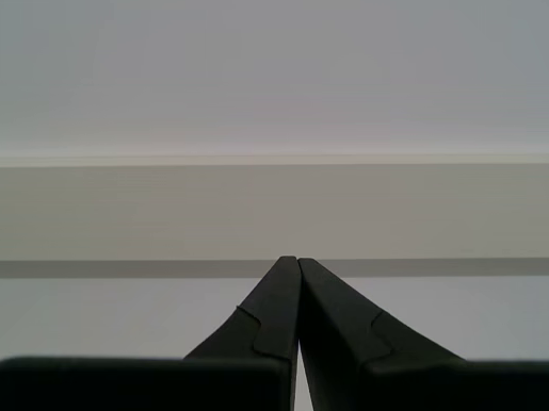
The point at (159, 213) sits 0.391 meters from the camera.
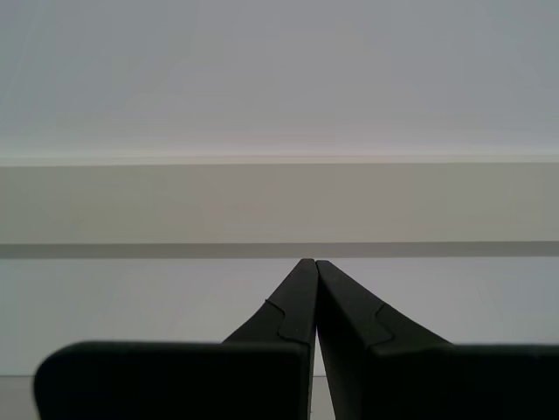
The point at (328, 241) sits 0.410 meters from the camera.
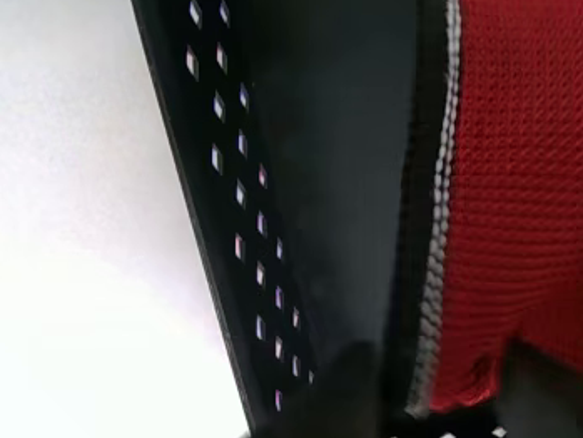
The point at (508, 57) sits 0.092 meters from the camera.
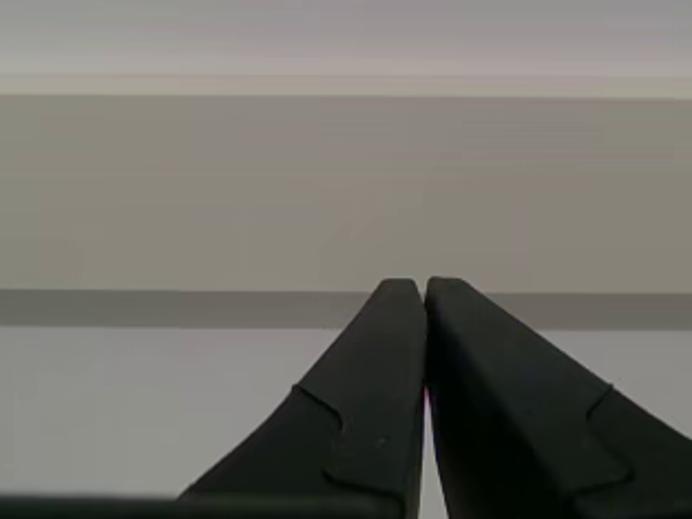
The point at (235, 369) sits 0.579 meters from the camera.
